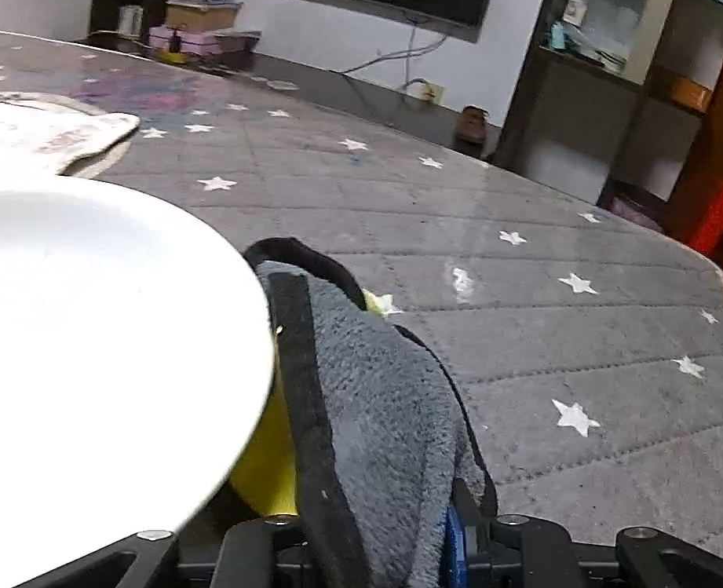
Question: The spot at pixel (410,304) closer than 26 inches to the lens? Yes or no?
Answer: yes

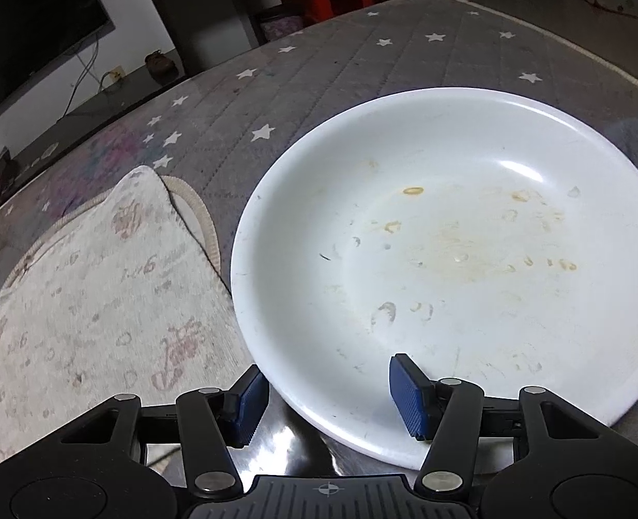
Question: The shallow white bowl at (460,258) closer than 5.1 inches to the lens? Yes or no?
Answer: no

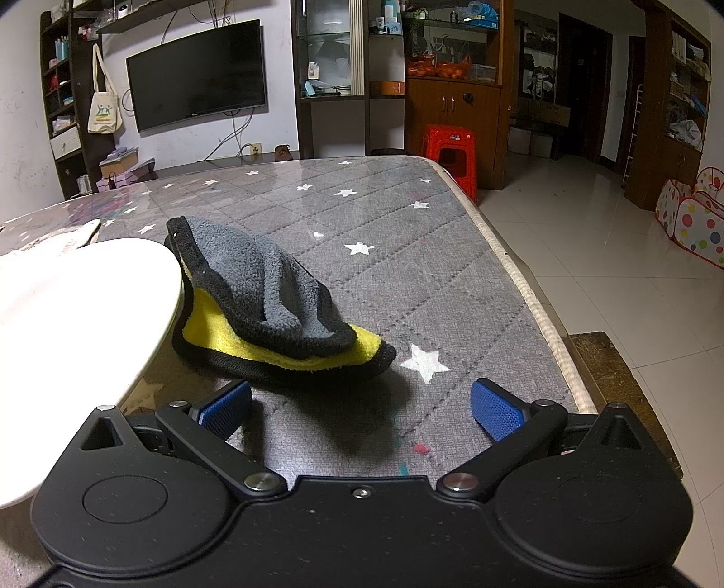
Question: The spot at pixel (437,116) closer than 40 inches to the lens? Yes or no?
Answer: no

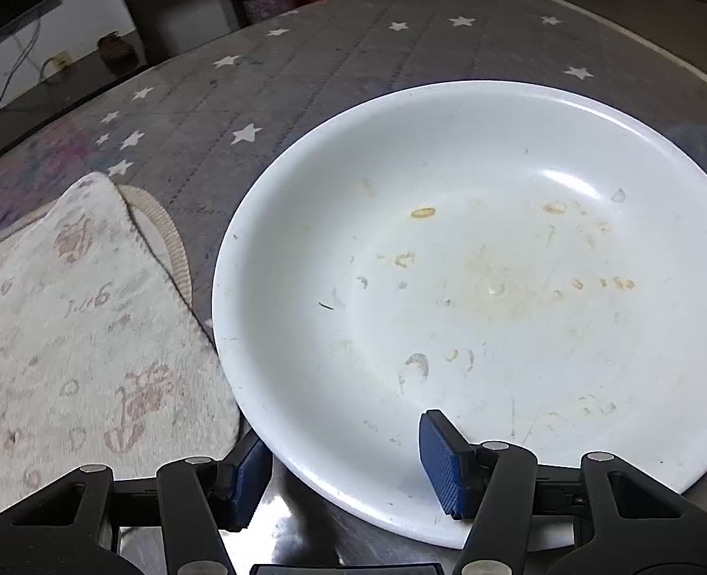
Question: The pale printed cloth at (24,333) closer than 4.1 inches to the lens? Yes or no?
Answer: no

